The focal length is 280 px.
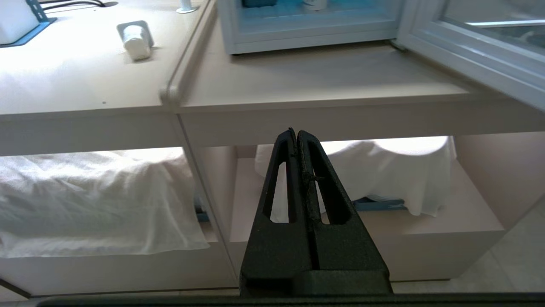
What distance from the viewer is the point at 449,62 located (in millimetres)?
463

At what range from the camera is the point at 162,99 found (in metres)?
0.46

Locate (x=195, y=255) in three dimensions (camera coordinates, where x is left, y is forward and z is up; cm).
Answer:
(24.4, 87.4, -31.3)

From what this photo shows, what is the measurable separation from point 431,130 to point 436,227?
44.5 cm

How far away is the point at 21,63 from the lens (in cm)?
60.3

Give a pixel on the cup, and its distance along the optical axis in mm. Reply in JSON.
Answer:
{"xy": [136, 41], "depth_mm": 560}

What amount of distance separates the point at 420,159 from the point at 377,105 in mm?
319

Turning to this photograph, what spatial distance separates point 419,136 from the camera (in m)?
0.53

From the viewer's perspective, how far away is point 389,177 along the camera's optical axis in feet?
2.48

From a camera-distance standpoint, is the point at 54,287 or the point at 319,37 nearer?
the point at 319,37

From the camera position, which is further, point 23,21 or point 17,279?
point 17,279

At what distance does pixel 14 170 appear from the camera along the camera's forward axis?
818 millimetres

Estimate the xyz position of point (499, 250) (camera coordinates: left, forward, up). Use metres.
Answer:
(-0.946, 1.152, -0.399)

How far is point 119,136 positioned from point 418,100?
1.744 ft

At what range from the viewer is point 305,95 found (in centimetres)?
47.1

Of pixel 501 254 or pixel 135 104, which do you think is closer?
pixel 135 104

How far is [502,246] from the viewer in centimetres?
116.5

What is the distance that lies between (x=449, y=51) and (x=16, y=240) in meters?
1.23
